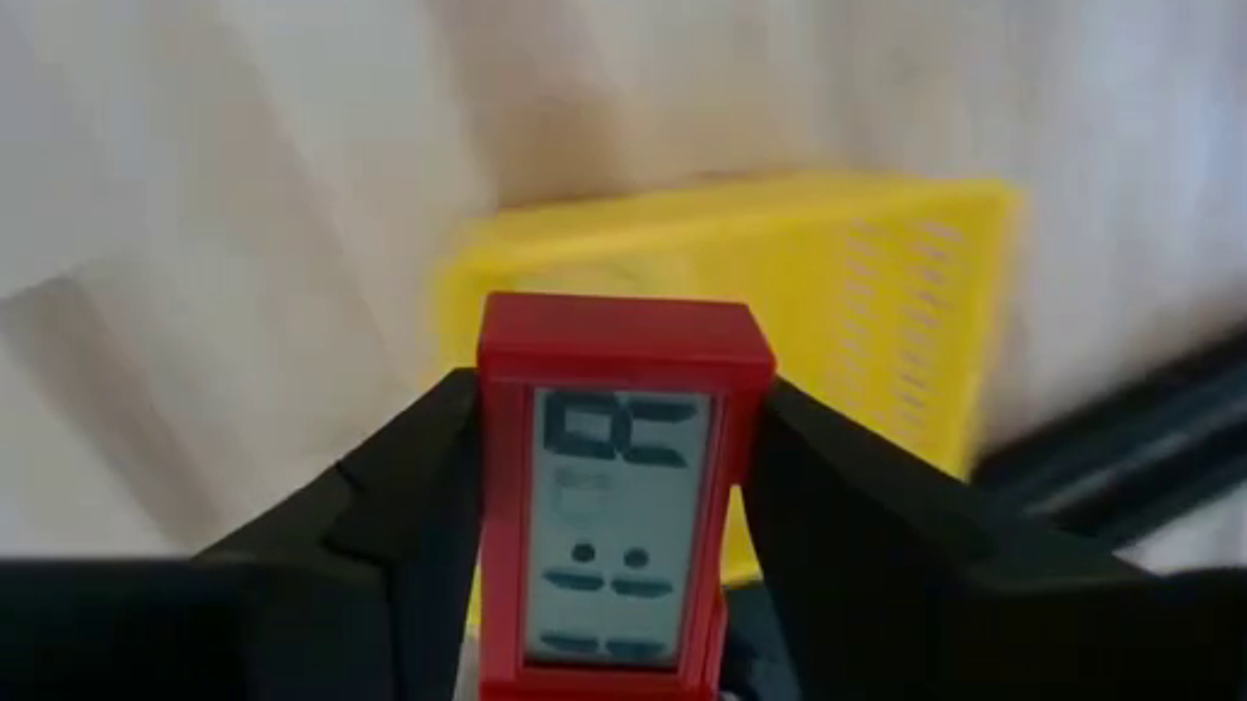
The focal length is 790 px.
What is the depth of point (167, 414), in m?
0.221
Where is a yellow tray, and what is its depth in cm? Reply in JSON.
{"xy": [856, 255], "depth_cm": 25.5}
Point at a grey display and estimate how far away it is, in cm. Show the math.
Location: (619, 438)
Endpoints: (531, 525), (695, 531)
Size in the image = √((695 - 531)² + (531 - 525)²) = 164 px
Physical size ≈ 2.1 cm
Depth = focal length · physical size / size in the image = 790 · 2.1 / 164 = 10.1 cm
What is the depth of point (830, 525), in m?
0.077
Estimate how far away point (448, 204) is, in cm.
22.1
